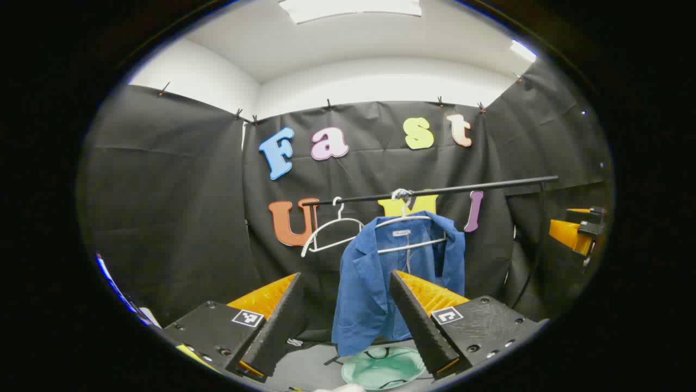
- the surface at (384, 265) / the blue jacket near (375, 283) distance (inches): 2.7
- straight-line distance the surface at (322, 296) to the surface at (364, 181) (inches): 31.9
